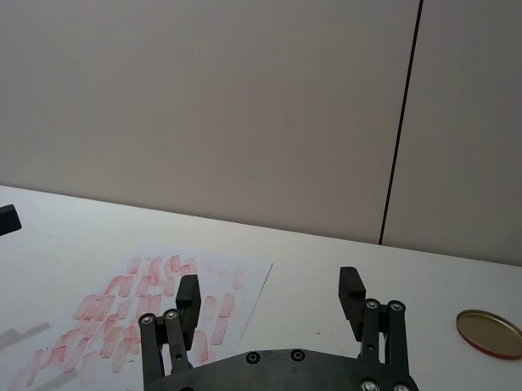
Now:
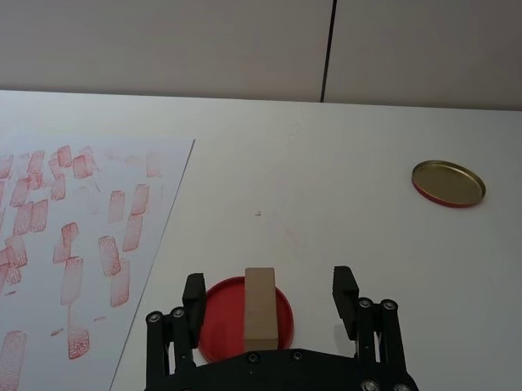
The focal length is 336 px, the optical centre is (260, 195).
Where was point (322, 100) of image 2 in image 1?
[380, 242]
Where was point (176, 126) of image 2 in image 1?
[259, 251]
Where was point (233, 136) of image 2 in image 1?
[303, 265]
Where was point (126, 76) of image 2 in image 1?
[226, 207]
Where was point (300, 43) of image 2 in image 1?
[363, 198]
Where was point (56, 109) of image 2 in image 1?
[173, 226]
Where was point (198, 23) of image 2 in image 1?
[286, 177]
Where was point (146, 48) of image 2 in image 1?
[245, 190]
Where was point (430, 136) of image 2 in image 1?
[477, 287]
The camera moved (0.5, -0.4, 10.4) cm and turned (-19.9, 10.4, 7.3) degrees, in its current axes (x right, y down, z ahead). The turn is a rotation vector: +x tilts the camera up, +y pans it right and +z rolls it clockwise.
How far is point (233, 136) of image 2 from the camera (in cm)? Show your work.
Match in image 1: (303, 265)
Lens distortion: small
Corrected for the turn = (303, 265) rotated by (19.9, -10.4, -7.3) degrees = (242, 145)
Shift in x = 242 - 233 = 9 px, too small to triangulate
Estimated depth: about 38.7 cm
